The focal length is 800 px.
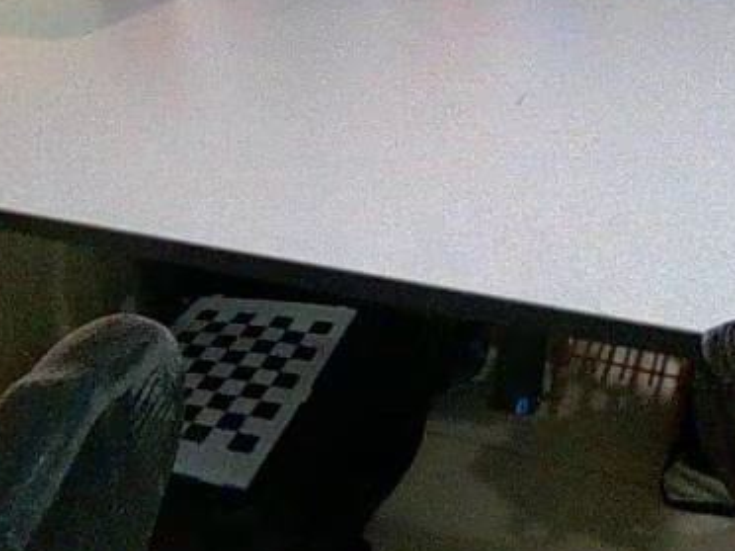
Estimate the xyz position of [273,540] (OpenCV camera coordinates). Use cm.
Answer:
(-10.3, 29.3, 88.2)

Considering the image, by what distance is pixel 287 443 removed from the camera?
92.3 centimetres

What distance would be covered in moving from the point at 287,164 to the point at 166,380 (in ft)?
1.43

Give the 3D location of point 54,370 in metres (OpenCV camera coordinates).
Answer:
(-0.031, 0.009, 0.080)

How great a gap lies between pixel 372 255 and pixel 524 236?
0.278ft

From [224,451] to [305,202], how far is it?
50.4 cm

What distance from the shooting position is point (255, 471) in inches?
34.59

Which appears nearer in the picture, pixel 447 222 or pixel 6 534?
pixel 6 534

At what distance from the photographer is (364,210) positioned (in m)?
0.46

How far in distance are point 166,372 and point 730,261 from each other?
0.38m

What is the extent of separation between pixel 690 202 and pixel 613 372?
0.86m

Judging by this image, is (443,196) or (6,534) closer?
(6,534)

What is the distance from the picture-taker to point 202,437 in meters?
0.92

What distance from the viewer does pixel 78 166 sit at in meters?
0.53

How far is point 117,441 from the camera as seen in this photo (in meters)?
0.08

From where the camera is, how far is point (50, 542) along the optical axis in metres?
0.06

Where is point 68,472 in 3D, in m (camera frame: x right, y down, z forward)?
(-0.025, 0.016, 0.066)

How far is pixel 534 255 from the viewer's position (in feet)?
1.37

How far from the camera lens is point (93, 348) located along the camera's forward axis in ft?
0.28

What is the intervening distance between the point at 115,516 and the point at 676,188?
0.46 metres
